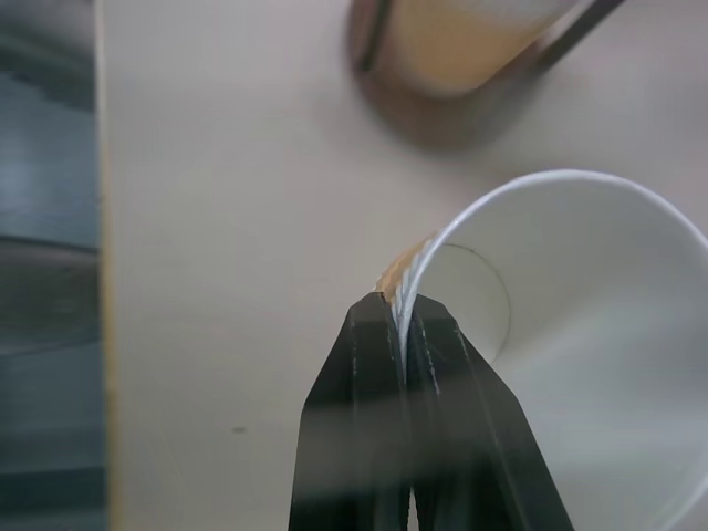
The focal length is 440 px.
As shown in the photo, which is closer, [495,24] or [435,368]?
[435,368]

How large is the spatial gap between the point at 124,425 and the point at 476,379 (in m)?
0.195

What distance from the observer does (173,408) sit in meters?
0.206

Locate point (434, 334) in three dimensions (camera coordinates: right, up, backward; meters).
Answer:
(0.014, -0.011, -0.072)

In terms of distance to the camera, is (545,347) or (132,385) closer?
(545,347)

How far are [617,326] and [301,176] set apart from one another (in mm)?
153

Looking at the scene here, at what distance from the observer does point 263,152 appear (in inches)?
8.47

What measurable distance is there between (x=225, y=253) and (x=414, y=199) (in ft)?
0.322

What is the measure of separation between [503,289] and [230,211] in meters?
0.130

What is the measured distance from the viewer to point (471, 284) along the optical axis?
0.545 feet

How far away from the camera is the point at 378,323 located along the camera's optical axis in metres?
0.076

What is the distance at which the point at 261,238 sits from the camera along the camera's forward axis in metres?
0.214

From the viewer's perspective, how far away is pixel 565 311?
0.131 metres

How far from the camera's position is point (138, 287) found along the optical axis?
0.676 feet

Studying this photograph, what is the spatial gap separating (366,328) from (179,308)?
0.157m

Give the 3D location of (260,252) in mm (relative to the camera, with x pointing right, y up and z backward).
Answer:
(-43, 6, -213)

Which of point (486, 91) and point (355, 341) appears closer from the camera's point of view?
point (355, 341)

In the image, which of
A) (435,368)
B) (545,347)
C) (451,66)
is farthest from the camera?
(451,66)

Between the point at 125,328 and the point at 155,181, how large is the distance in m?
0.071

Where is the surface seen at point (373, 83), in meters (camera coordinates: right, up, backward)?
(0.013, 0.092, -0.221)

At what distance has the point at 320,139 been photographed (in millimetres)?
219

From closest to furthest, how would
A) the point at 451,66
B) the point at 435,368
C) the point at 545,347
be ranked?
the point at 435,368 < the point at 545,347 < the point at 451,66

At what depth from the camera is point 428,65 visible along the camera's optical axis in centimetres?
19.2
